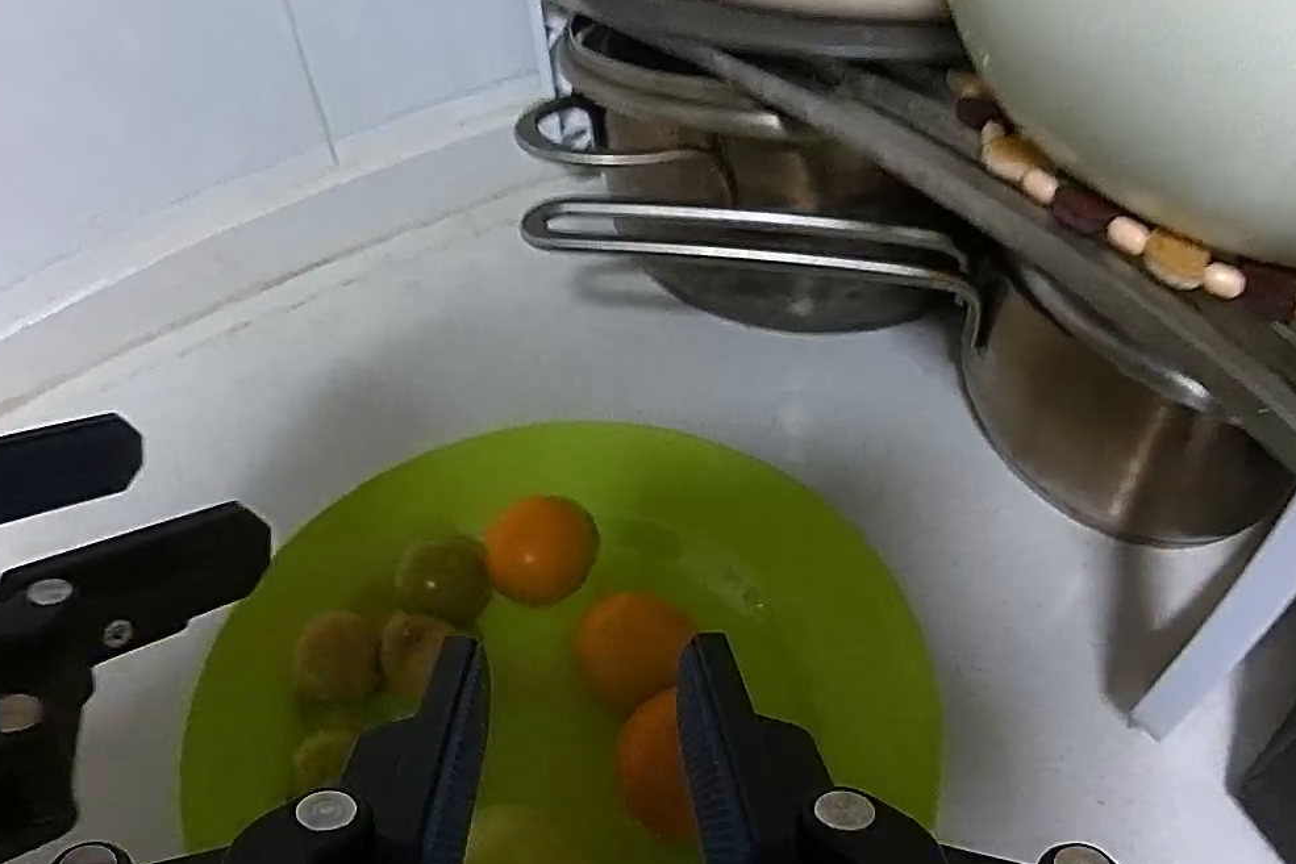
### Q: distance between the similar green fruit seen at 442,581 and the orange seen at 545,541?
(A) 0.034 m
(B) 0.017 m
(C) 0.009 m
A

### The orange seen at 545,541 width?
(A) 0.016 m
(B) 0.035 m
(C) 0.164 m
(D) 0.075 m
B

